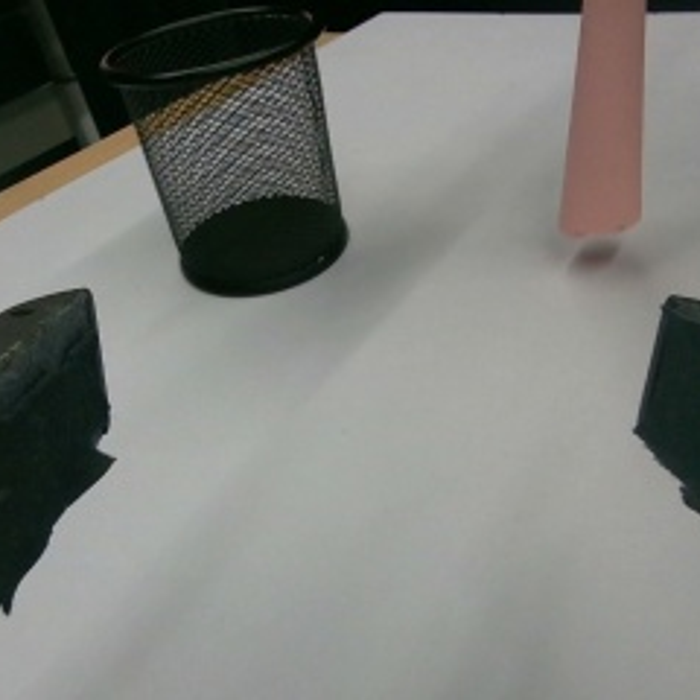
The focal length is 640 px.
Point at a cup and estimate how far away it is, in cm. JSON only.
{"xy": [214, 77], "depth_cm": 22.3}
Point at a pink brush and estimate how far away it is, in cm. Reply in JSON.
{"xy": [602, 191], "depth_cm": 22.4}
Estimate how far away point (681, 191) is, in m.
0.30
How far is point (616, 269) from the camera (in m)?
0.26
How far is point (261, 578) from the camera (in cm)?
17.6
